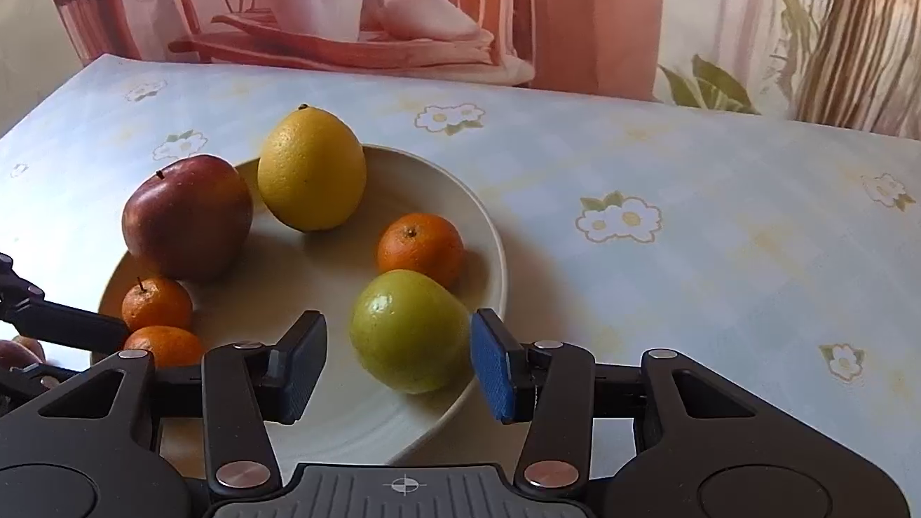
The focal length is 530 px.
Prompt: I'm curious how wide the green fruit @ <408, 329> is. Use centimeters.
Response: 4.6 centimetres.

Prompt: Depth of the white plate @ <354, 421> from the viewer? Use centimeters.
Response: 19.3 centimetres.

